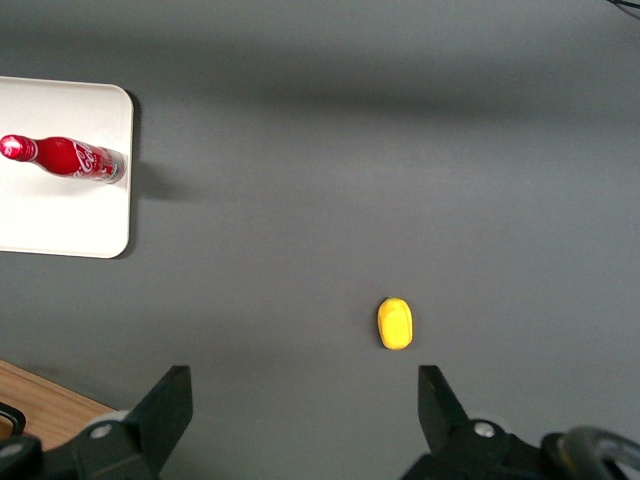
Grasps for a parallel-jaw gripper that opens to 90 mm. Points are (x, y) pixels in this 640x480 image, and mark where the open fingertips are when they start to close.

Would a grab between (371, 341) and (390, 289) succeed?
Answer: No

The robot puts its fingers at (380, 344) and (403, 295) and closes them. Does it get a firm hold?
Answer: Yes

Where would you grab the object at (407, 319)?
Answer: [[371, 324], [415, 318]]

